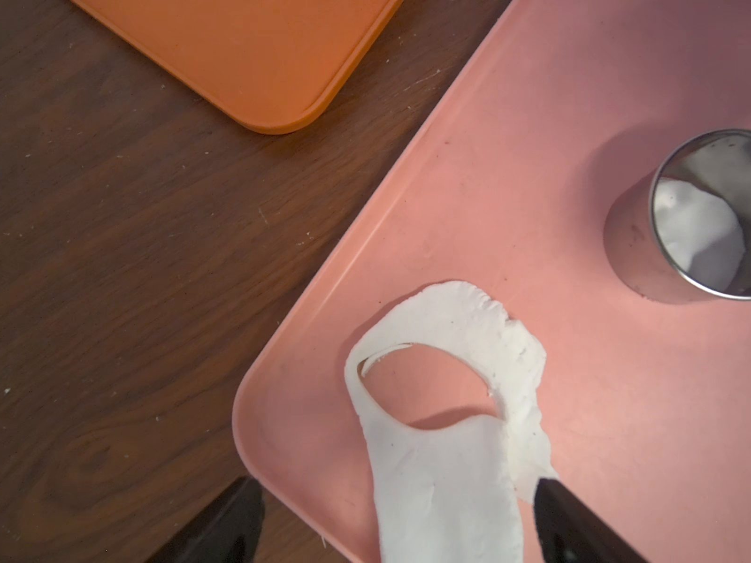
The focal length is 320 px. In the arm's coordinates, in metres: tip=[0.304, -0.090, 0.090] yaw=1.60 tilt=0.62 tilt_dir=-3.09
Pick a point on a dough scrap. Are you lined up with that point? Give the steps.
Dough scrap: pixel (445, 390)
Spot straight below the gripper: (395, 412)
Offset right in the picture: about 0.025 m
Offset up in the picture: about 0.010 m
Picture right, in the arm's axes = (cos(yaw), sin(yaw)) = (cos(1.60), sin(1.60)) = (-0.029, 1.000)
Picture up, in the arm's axes = (-sin(yaw), cos(yaw)) = (-1.000, -0.029)
Move = offset right * picture right + offset up * picture up = 0.025 * (-0.029, 1.000) + 0.010 * (-1.000, -0.029) = (-0.011, 0.025) m
New position = tip + move = (0.304, -0.090) + (-0.011, 0.025) = (0.293, -0.065) m
Length of the move = sqrt((-0.011)^2 + 0.025^2) = 0.027 m
Lined up (within 0.02 m)? 0.027 >= 0.02, so no
